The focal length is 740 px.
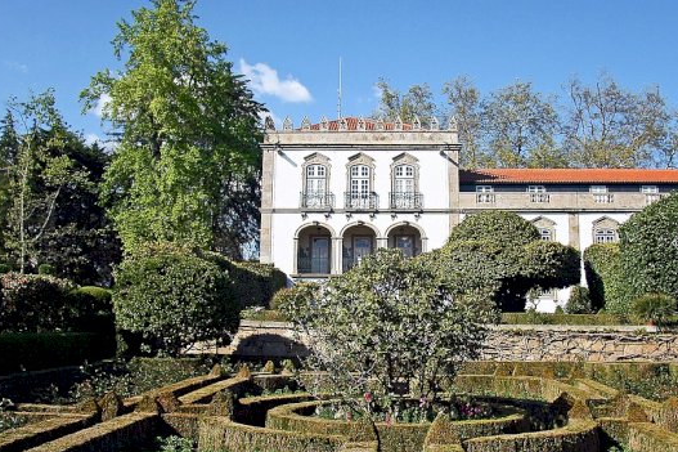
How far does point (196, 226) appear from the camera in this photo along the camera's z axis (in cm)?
3121

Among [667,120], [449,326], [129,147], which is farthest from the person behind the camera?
[667,120]

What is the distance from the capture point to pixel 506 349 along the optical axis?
2025 cm

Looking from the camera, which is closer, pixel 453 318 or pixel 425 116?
pixel 453 318

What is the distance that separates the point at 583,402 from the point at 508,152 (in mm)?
36775

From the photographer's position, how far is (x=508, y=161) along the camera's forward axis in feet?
145

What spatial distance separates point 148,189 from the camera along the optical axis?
31.9m

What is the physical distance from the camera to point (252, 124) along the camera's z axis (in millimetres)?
41817

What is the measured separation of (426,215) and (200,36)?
1337cm

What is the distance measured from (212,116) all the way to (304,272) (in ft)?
29.0

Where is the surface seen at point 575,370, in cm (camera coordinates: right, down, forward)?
(473, 288, 1452)

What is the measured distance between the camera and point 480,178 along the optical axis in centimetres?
3662

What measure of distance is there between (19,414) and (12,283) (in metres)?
11.0

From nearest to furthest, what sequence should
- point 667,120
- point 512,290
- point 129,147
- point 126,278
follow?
point 126,278 → point 512,290 → point 129,147 → point 667,120

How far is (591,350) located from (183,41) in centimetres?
2216

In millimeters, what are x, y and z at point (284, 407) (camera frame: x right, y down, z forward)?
(-739, 2503, 10293)

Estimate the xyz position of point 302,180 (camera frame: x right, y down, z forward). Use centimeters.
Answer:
(-177, -223, 3677)

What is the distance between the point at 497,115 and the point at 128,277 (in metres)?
31.2

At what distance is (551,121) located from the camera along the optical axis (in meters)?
44.8

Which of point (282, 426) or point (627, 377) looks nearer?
point (282, 426)

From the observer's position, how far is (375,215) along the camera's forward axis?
36.4m

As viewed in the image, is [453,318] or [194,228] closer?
[453,318]

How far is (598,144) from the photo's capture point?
1718 inches
